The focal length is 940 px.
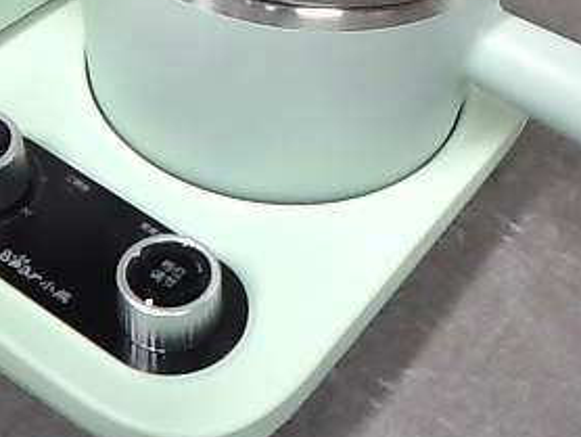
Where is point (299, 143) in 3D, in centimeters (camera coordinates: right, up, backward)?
(0.3, 2.5, -32.0)

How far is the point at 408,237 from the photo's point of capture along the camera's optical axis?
340 millimetres

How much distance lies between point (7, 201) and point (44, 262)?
2.6cm

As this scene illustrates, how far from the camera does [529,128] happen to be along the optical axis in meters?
0.464

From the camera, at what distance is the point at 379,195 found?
0.351 m

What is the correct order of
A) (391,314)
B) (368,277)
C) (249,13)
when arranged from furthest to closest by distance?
(391,314)
(368,277)
(249,13)

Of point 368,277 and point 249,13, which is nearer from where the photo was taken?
point 249,13

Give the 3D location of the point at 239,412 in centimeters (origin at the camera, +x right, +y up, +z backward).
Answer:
(-1.6, -6.0, -28.8)

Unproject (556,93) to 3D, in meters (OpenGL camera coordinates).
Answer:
(0.088, 0.041, -0.312)

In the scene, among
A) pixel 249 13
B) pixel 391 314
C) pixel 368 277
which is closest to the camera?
pixel 249 13

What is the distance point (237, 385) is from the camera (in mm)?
294

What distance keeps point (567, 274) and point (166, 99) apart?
0.638ft

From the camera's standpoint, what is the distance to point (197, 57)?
0.979 feet

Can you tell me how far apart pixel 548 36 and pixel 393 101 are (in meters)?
0.057

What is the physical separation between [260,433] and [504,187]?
197mm

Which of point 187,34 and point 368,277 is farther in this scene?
point 368,277

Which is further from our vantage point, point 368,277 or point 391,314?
point 391,314

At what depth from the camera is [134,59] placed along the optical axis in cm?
31.8

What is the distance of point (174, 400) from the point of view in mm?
288

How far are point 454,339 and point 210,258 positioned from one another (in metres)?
0.127

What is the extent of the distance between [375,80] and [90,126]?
11.6 cm

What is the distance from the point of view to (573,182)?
443mm

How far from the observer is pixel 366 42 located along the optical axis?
0.290 m
